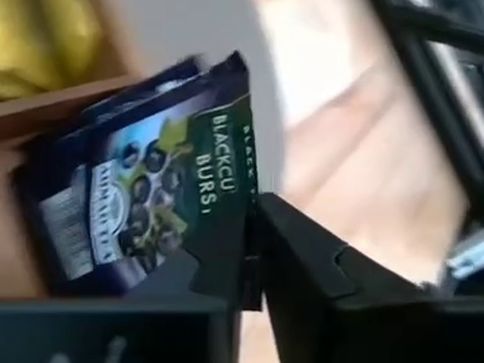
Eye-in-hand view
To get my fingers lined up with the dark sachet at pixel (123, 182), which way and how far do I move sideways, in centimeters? Left 4.0 centimeters.
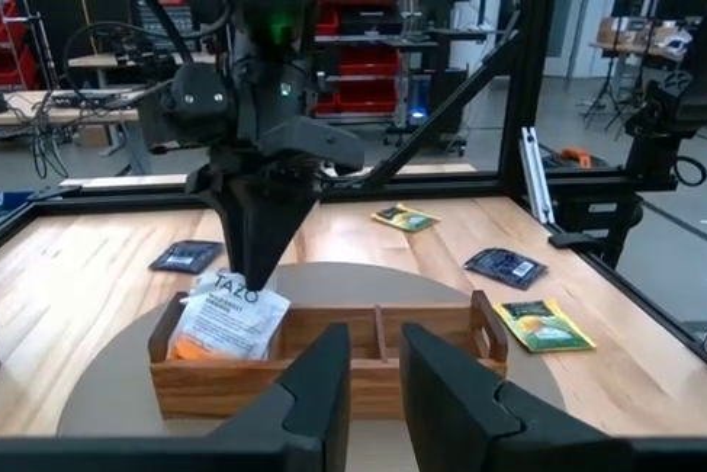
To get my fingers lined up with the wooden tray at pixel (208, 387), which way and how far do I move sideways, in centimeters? Left 9.7 centimeters.
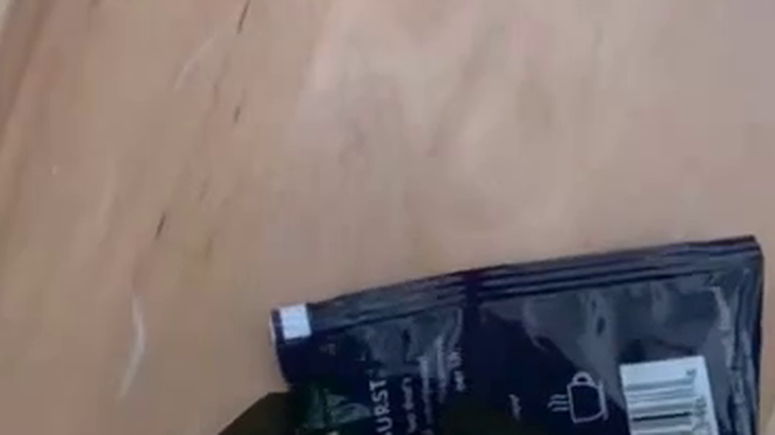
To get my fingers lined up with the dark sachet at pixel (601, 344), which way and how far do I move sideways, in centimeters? Right 3.0 centimeters.
